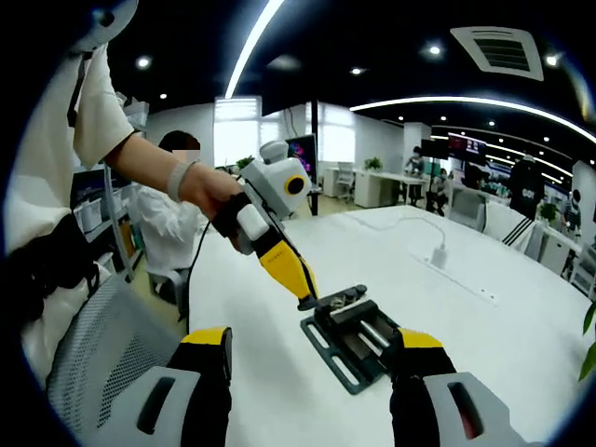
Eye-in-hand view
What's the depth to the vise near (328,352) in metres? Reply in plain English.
That's 0.24 m.
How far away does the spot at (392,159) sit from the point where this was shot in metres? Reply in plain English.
Somewhere near 5.46 m.
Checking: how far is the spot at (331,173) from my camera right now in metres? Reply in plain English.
Depth: 4.58 m.
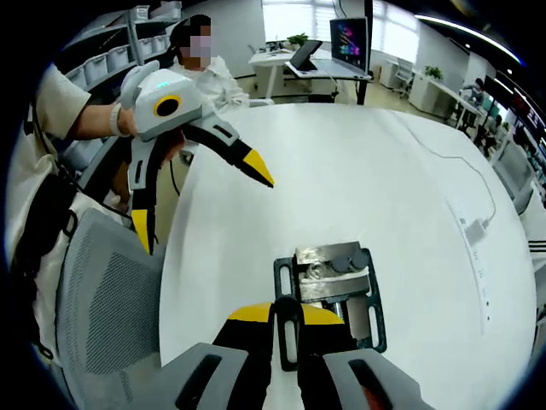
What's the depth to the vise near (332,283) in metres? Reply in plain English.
That's 0.18 m.
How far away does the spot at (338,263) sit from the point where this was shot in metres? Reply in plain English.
Somewhere near 0.17 m.
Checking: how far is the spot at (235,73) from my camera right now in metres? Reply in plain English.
Depth: 3.07 m.
